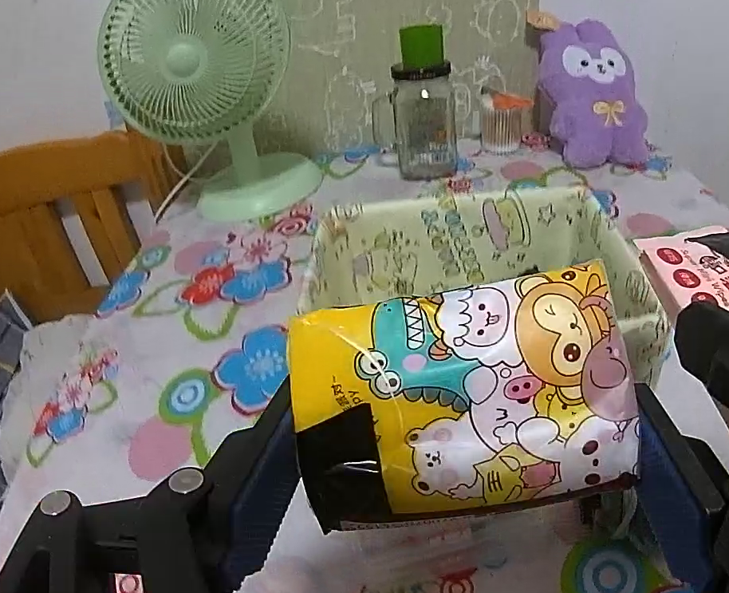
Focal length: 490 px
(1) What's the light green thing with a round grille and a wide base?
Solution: A desk fan
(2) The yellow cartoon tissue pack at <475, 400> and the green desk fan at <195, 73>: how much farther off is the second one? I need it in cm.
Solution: 33.9
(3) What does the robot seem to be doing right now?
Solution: It seems to be moving a cartoon-printed packet to or from the open bin on the table.
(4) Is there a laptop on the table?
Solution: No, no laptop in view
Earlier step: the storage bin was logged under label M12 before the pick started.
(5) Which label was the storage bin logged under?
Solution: The storage bin was logged under label M12.
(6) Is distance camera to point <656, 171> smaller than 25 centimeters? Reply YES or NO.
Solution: NO
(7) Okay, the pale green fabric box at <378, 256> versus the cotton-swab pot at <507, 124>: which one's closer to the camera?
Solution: pale green fabric box
